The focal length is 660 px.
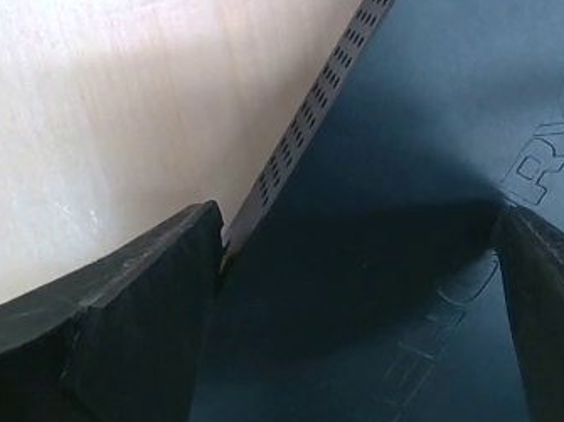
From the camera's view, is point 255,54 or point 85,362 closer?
point 85,362

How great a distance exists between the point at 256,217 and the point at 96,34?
0.175 feet

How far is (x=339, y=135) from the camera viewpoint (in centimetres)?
13.1

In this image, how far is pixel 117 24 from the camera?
0.15 meters

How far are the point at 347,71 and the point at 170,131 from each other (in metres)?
0.05

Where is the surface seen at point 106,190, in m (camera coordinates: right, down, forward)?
(-0.040, -0.005, 0.162)

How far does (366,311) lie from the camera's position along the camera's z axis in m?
0.15

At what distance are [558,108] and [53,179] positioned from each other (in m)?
0.11

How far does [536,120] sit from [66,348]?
0.10 meters

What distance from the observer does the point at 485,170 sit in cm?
13.6

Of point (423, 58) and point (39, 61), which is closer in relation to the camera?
point (423, 58)

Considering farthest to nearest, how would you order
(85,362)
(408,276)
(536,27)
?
1. (408,276)
2. (536,27)
3. (85,362)

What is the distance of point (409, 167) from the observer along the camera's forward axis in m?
0.13

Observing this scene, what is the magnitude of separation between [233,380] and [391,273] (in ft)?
0.14

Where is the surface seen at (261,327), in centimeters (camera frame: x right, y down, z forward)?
(-0.4, 2.5, 14.7)

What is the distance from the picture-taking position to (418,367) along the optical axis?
0.15 m

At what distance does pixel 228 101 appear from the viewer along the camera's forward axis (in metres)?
0.16

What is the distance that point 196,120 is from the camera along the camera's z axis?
0.16m

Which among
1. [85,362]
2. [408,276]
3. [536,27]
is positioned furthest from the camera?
[408,276]

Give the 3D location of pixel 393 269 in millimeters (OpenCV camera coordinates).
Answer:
(24, 13, 144)

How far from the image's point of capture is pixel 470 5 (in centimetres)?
12.1

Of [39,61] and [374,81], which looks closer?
[374,81]
